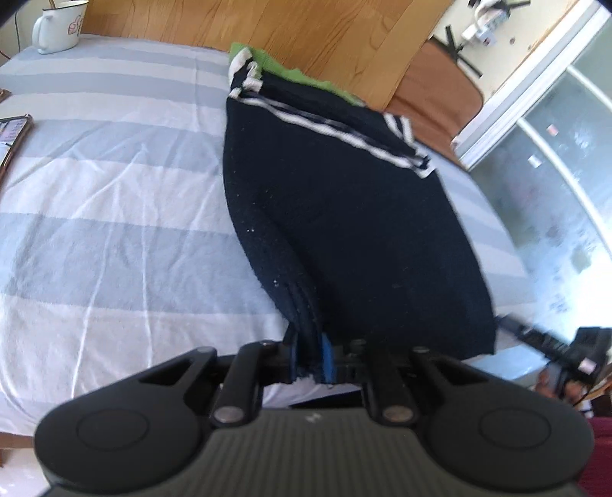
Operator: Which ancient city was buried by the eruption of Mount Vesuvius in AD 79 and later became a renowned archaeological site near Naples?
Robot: The city was Pompeii.
Operator: Need to know if the striped bed @ (114,213) is further from the camera than the wooden headboard @ (306,27). Write 1 for yes and 0 for no.
Robot: 0
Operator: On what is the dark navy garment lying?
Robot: A pale fabric covering
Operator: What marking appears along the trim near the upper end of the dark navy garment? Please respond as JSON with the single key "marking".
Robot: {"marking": "white stripes"}
Operator: Is it the case that the spot at (308,21) is closer to the camera than the spot at (174,131)? Write 1 for yes and 0 for no.
Robot: 0
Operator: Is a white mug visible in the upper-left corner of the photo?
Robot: Yes, it is.
Operator: Do you think the spot at (362,97) or the spot at (183,190) is closer to the camera?
Robot: the spot at (183,190)
Operator: how far the spot at (183,190) from the wooden headboard @ (306,27)
Use inches.
Robot: 19.8 inches
